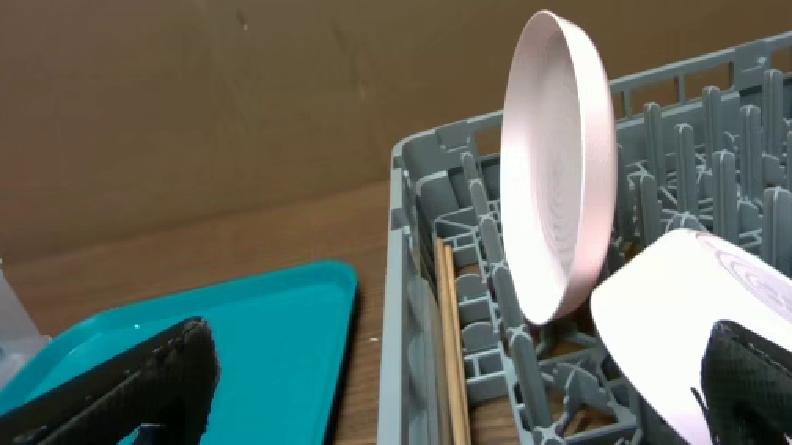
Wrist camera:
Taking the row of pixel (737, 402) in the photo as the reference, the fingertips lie above it.
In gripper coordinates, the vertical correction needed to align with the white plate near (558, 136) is 4 cm down.
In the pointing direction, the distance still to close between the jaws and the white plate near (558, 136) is 21 cm.
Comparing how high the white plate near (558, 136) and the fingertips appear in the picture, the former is higher.
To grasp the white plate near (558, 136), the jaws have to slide right.
